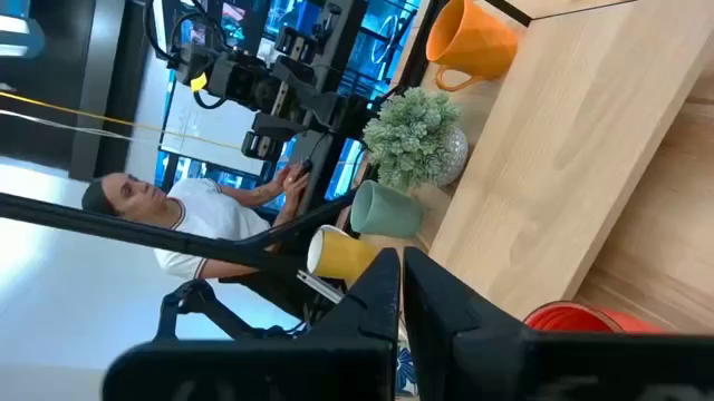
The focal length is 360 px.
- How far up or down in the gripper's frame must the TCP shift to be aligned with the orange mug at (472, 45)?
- The gripper's vertical error to the orange mug at (472, 45), expressed in its own frame, is 8.2 cm up.
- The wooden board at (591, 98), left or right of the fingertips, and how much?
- Measured sideways from the fingers, the position of the wooden board at (591, 98) is 18.2 cm to the right.
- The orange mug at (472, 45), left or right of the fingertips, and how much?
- Measured sideways from the fingers, the position of the orange mug at (472, 45) is 12.7 cm to the right.
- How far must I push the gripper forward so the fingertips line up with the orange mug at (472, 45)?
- Ignoring sideways offset, the orange mug at (472, 45) is ahead of the fingertips along the tool axis by 40.9 cm.
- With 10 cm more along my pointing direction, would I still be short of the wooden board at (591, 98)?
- yes
